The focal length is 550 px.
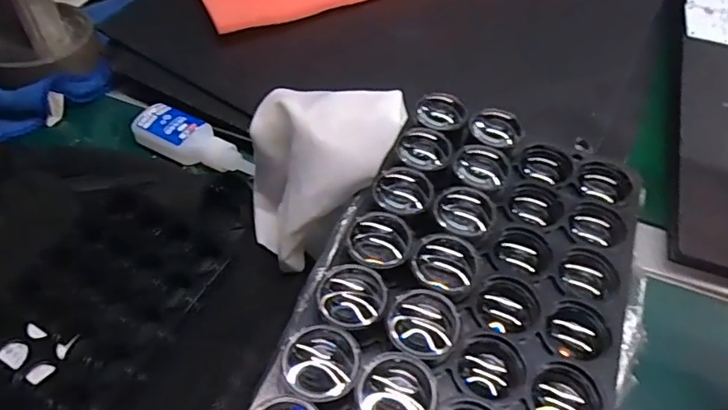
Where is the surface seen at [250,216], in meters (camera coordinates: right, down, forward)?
(-0.070, 0.007, 0.341)

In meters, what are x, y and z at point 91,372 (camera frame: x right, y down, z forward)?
(-0.136, 0.083, 0.274)

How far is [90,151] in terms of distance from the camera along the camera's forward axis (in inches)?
15.46

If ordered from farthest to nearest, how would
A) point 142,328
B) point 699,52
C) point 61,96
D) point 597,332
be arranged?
point 699,52 → point 61,96 → point 142,328 → point 597,332

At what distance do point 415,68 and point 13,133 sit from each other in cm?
31.8

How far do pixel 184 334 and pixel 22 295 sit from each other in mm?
94

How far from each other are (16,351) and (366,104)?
22.1cm

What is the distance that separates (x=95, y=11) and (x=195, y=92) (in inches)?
5.27

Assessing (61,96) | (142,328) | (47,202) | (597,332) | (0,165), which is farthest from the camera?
(61,96)

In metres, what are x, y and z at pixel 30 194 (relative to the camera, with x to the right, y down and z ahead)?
(-0.204, -0.006, 0.336)

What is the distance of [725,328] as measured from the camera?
333 millimetres

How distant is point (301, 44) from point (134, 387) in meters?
0.29

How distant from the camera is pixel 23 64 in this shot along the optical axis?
0.41m

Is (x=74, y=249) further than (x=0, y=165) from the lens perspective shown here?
No

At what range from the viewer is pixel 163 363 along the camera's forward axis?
0.938ft

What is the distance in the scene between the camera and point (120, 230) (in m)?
0.32

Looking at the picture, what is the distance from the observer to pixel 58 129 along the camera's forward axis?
419 millimetres

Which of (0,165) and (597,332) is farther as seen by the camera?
(0,165)

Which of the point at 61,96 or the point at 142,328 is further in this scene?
the point at 61,96

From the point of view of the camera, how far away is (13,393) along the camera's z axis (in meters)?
0.27

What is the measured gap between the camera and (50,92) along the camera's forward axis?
413mm

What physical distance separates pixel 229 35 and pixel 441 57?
0.18 meters

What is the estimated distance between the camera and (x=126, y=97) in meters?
0.45
